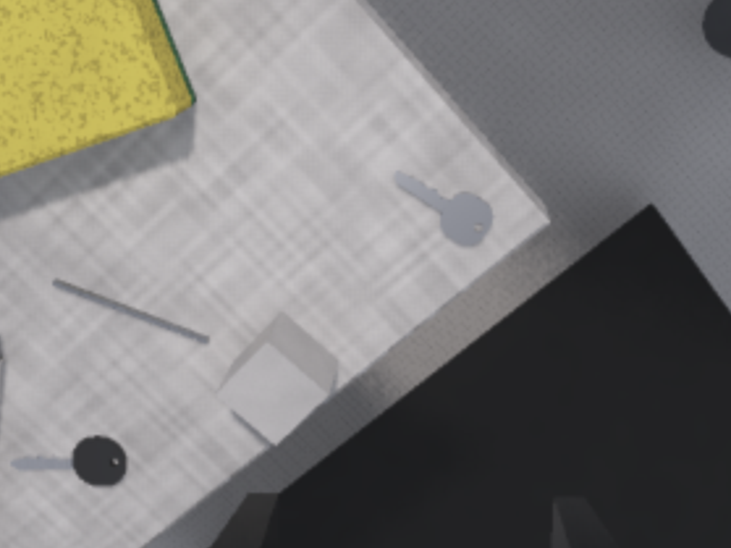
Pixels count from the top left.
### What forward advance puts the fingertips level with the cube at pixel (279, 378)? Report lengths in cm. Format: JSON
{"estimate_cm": 24.5}

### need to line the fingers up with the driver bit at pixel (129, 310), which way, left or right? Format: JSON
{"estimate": "left"}

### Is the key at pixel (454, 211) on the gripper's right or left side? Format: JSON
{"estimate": "right"}

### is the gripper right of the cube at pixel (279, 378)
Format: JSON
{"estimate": true}

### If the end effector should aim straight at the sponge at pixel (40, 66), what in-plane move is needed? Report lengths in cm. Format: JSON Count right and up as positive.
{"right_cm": -13.4, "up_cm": 3.8}

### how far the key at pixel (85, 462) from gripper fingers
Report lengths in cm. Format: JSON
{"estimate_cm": 34.6}

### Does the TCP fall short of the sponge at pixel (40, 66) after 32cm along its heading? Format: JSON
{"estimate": false}

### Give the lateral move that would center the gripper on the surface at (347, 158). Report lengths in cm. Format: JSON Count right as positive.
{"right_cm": -2.7}

